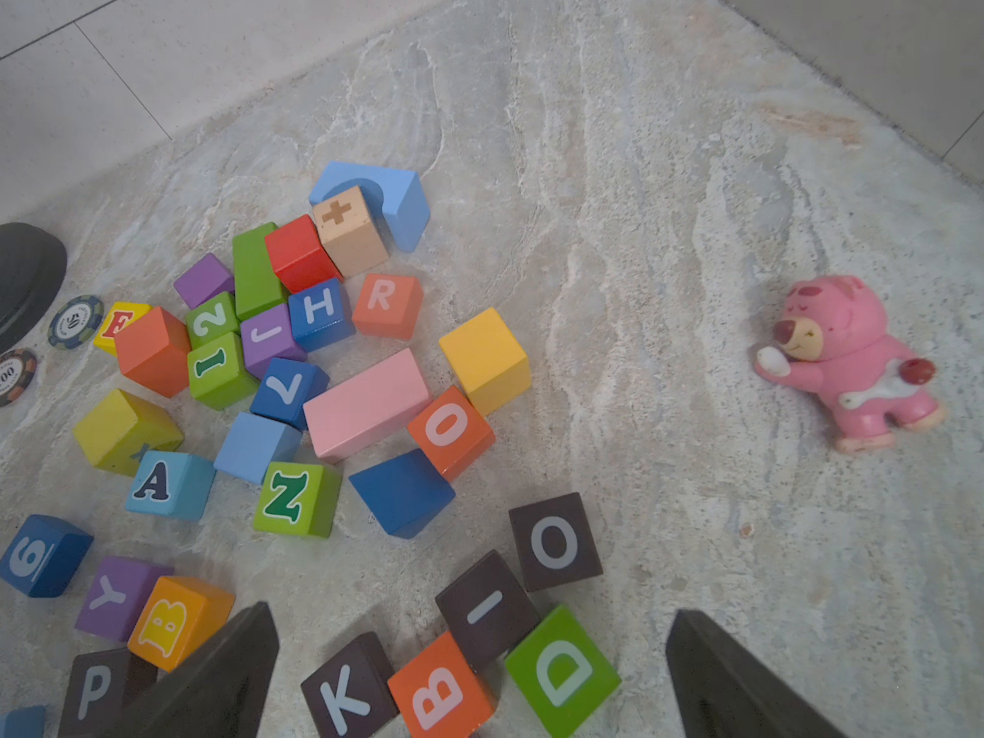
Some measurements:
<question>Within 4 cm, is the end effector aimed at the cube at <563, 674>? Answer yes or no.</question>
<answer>no</answer>
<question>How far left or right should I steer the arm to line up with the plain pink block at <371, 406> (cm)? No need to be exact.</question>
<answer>left 5 cm</answer>
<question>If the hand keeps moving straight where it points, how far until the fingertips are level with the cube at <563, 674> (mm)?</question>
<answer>28 mm</answer>
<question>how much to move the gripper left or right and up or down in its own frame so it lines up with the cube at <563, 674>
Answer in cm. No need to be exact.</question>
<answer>right 3 cm, down 6 cm</answer>
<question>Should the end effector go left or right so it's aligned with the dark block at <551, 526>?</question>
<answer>right</answer>
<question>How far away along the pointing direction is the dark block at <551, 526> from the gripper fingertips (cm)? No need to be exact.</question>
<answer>6 cm</answer>
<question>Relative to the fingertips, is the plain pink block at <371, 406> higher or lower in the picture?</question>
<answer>higher</answer>
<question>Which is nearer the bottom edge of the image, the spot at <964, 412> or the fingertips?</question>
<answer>the fingertips</answer>
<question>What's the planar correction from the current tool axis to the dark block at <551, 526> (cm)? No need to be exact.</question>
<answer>right 3 cm, down 3 cm</answer>
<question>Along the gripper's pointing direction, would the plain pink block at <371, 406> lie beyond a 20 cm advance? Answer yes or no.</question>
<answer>no</answer>
